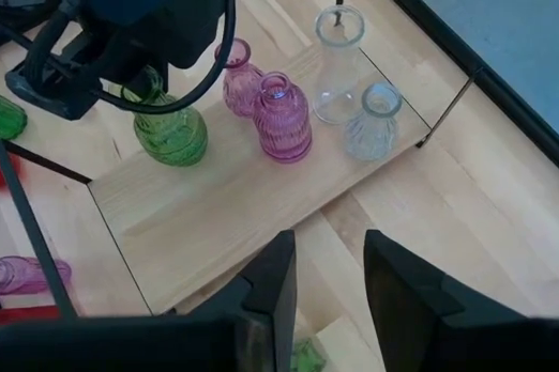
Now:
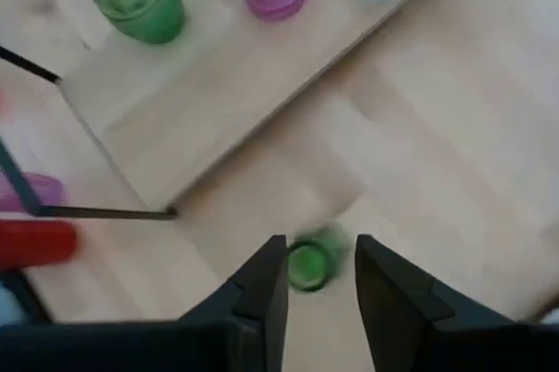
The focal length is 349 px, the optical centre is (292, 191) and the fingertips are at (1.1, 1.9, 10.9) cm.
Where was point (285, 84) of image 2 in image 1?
[286, 216]
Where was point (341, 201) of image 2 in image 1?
[321, 319]
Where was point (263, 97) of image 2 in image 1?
[267, 225]
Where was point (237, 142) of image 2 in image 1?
[241, 260]
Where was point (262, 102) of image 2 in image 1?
[266, 228]
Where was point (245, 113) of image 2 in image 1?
[250, 236]
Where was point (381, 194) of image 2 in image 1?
[356, 317]
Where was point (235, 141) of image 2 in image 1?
[240, 259]
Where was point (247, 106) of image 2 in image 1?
[253, 230]
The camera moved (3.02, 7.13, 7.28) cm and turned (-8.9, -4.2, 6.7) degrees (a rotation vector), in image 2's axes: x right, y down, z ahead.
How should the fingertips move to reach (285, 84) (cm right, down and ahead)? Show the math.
Same point in image 1: (286, 216)
Lens distortion: small
With the camera's turn undone = (286, 216) rotated by (8.9, 4.2, -6.7) degrees = (311, 161)
Parallax in y = 161 − 84 = 77 px
Pixels from centre = 161 − 191 = -30 px
Depth = (focal length × move down − pixels from centre × move ahead) / parallax = (349 × 7.13 − (-30) × 7.28) / 77 = (2488.37 − (-218.4)) / 77 = 2706.77 / 77 = 35.2 cm
Right of the camera = (x − centre x) × depth / focal length = (285 − 292) × 35.2 / 349 = -0.7 cm
Down from the camera = (y − centre y) × depth / focal length = (84 − 191) × 35.2 / 349 = -10.8 cm
From the fingertips = (right, down, depth) − fingertips = (-0.7, -10.8, 35.2) − (1.1, 1.9, 10.9) = (-1.8, -12.7, 24.3) cm
Between the fingers? no
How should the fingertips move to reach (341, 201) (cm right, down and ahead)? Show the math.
Same point in image 1: (321, 319)
Lens distortion: small
With the camera's turn undone = (321, 319) rotated by (8.9, 4.2, -6.7) degrees = (356, 256)
Parallax in y = 256 − 201 = 55 px
Pixels from centre = 256 − 191 = 65 px
Depth = (focal length × move down − pixels from centre × move ahead) / parallax = (349 × 7.13 − 65 × 7.28) / 55 = (2488.37 − 473.2) / 55 = 2015.17 / 55 = 36.6 cm
Right of the camera = (x − centre x) × depth / focal length = (341 − 292) × 36.6 / 349 = 5.1 cm
Down from the camera = (y − centre y) × depth / focal length = (201 − 191) × 36.6 / 349 = 1.0 cm
From the fingertips = (right, down, depth) − fingertips = (5.1, 1.0, 36.6) − (1.1, 1.9, 10.9) = (4.0, -0.9, 25.7) cm
Between the fingers? no
